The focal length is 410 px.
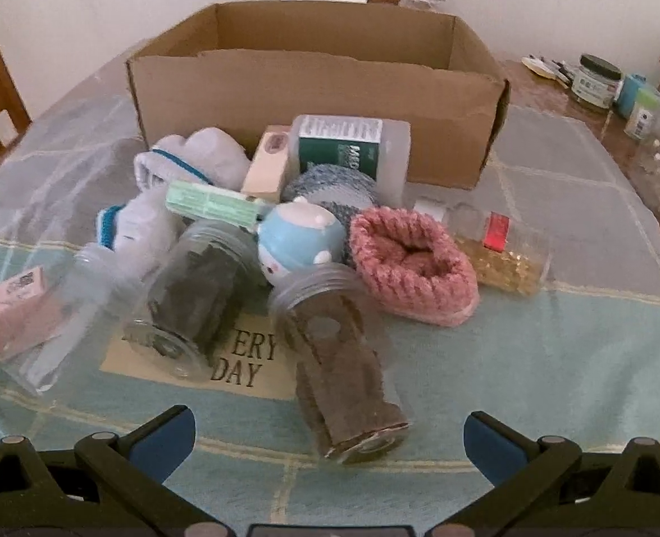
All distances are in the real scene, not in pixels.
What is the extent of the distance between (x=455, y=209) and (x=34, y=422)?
28.8cm

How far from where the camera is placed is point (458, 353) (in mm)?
228

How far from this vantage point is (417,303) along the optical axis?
0.19 m

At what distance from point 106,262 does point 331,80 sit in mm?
191

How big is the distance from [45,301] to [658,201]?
0.54 m

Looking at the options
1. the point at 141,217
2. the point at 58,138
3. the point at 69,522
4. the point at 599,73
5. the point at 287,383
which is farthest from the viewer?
the point at 599,73

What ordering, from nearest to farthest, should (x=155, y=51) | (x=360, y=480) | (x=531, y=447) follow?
1. (x=531, y=447)
2. (x=360, y=480)
3. (x=155, y=51)

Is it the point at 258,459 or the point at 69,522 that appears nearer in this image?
the point at 69,522

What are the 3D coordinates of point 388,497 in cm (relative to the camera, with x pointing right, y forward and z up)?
(2.7, 17.1, -10.5)

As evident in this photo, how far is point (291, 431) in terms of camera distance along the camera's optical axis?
0.642 feet

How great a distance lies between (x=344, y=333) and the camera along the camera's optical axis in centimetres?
19.0

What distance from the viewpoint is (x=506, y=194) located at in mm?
339

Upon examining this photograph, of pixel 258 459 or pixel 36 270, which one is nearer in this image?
pixel 258 459

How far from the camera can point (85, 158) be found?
0.37m

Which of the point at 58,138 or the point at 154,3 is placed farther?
the point at 154,3

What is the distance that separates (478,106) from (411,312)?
17.4cm

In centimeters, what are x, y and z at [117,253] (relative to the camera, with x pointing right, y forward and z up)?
(-13.4, 24.1, 1.2)

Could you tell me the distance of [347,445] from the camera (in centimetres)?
15.7

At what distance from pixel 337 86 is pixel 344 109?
2.0 centimetres

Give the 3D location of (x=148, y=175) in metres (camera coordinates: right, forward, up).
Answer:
(-0.138, 0.295, 0.074)

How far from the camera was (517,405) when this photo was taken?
0.20 metres

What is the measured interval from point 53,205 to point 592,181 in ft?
1.72

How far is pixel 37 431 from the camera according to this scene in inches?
7.18
